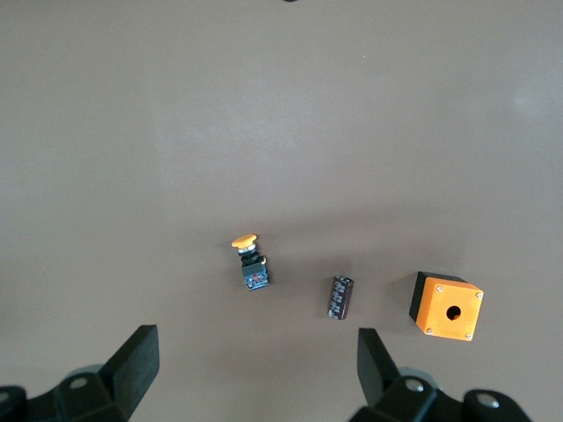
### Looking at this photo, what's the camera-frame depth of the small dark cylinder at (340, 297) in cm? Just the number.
51.8

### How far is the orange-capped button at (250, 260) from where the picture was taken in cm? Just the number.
51.0

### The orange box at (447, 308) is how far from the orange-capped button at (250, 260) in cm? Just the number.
29.2

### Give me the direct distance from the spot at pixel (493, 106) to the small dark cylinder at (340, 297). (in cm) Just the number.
36.7

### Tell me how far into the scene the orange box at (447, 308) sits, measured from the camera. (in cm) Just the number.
48.3

